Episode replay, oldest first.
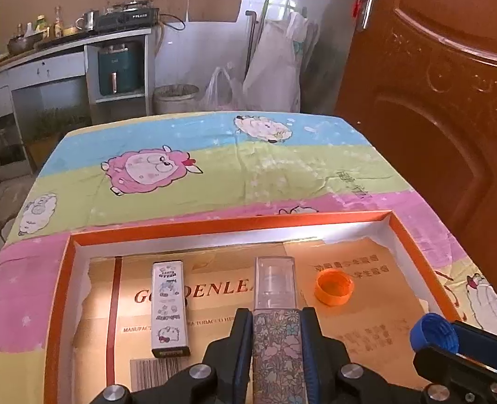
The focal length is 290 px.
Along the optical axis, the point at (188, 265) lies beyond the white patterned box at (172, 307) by 47 mm.
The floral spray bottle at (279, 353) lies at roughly 100 mm from the camera.
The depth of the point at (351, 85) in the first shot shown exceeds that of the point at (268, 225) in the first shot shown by 634 mm.
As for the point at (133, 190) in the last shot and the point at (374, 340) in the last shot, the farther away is the point at (133, 190) in the last shot.
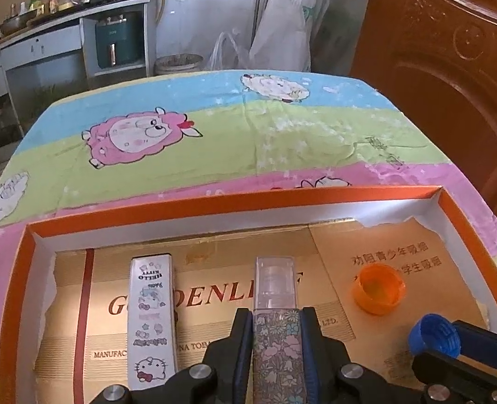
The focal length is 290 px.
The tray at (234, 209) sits 170 mm from the camera.
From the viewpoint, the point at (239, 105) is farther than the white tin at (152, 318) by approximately 198 mm.
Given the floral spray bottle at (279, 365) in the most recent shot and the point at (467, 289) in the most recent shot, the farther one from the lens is the point at (467, 289) in the most recent shot.
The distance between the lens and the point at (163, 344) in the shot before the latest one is 159 mm.
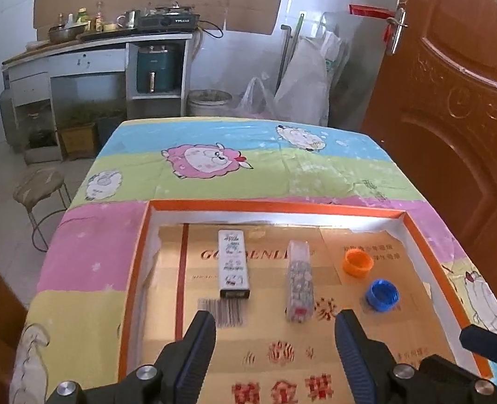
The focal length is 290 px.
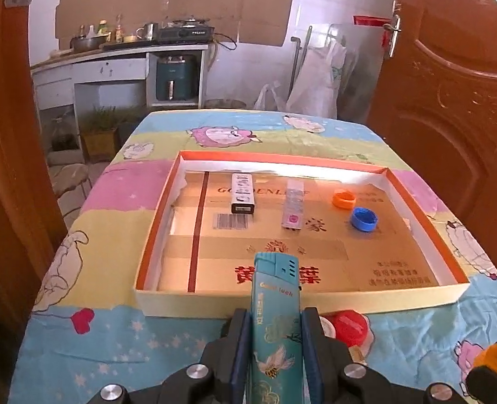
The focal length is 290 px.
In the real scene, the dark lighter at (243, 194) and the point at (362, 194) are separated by 170 mm, point to point.
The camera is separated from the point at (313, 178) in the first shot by 354 mm.
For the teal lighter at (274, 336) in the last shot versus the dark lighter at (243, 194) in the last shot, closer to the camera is the teal lighter.
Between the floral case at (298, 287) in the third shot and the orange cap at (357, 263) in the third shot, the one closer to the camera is the floral case.
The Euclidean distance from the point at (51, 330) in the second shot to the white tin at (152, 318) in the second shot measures 73 mm.
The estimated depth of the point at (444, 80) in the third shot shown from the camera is 608 mm.
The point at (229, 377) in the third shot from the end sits 74 mm from the camera.
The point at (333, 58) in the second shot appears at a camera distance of 1262 mm.
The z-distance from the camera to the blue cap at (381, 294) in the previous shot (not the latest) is 240 mm.
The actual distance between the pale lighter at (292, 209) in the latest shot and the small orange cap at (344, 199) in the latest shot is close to 104 mm.
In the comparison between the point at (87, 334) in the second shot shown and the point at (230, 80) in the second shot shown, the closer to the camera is the point at (87, 334) in the second shot shown.
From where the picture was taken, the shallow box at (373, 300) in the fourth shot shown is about 202 mm away.
